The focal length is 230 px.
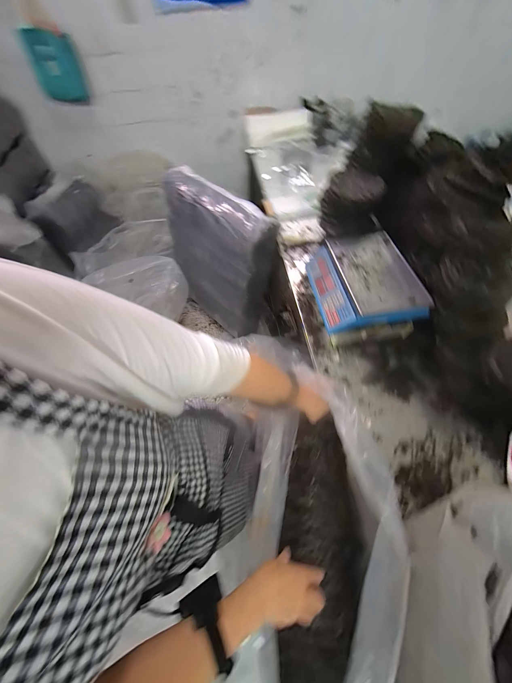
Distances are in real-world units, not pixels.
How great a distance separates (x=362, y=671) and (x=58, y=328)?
19.69 inches

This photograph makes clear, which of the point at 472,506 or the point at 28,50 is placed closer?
the point at 472,506

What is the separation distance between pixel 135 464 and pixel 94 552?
0.195 ft

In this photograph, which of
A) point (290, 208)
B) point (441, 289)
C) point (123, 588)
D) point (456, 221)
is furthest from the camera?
point (290, 208)

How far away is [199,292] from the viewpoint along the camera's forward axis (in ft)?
4.626

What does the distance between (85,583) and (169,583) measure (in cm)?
36.7

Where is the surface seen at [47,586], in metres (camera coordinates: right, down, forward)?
(-0.129, 0.152, 0.142)

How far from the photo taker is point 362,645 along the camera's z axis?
0.289m

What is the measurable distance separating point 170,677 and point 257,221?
117.4 cm

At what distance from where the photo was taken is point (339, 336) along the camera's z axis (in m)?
0.802

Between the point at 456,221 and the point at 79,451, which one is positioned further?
the point at 456,221

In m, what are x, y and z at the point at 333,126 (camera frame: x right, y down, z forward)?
(0.539, -1.491, 1.586)

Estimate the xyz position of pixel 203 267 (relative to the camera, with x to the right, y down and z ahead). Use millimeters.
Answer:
(-301, -424, 1316)

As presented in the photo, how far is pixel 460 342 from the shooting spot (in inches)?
27.34

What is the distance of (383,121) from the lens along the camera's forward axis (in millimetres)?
876

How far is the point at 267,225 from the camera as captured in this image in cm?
98.0

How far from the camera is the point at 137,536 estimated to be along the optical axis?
0.200 metres

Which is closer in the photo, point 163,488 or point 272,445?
point 163,488

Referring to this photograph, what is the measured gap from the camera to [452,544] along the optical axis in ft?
1.351

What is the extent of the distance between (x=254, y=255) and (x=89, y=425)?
41.37 inches

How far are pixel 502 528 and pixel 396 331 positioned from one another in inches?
21.53

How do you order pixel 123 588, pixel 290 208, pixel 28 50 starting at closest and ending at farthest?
1. pixel 123 588
2. pixel 290 208
3. pixel 28 50

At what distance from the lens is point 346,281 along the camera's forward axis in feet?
2.490
